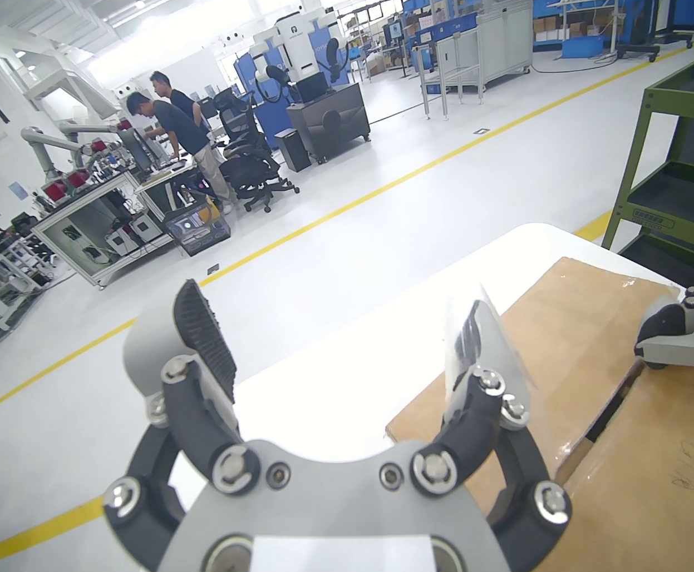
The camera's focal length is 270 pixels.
Query: Give me the depth of the spot at (x=498, y=158).
A. 2.2 m
B. 0.5 m
C. 0.2 m
D. 1.0 m
Result: A. 2.2 m
Query: How far into the scene is the spot at (x=102, y=66), counting from the camera?
A. 7.6 m
B. 4.4 m
Result: B. 4.4 m
Query: Estimate depth: the spot at (x=163, y=29).
A. 7.8 m
B. 13.8 m
C. 4.4 m
D. 2.5 m
Result: C. 4.4 m
Query: Need to know how much deeper the spot at (x=483, y=95) is than the spot at (x=376, y=533).
A. 6.7 m
B. 26.5 m
C. 3.3 m
D. 13.3 m
Result: C. 3.3 m
Query: Depth reading at the spot at (x=224, y=107)?
A. 2.9 m
B. 1.6 m
Result: A. 2.9 m
Query: distance from the spot at (x=218, y=50) to the spot at (x=163, y=29)?
A. 3.0 m
B. 1.2 m
C. 1.9 m
D. 0.7 m
Result: B. 1.2 m
Query: Estimate how far from the lens the spot at (x=218, y=50) is.
A. 9.2 m
B. 4.5 m
Result: B. 4.5 m
Query: How much is the distance from the spot at (x=498, y=158) to the spot at (x=376, y=533)?
A. 6.8 m
B. 2.7 m
C. 4.3 m
D. 1.7 m
Result: B. 2.7 m
